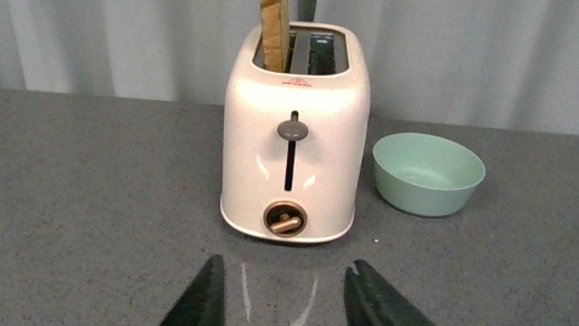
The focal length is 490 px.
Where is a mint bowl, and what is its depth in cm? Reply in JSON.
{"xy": [427, 174], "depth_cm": 59.3}
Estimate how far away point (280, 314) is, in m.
0.40
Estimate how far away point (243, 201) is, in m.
0.45
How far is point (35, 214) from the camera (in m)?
0.52
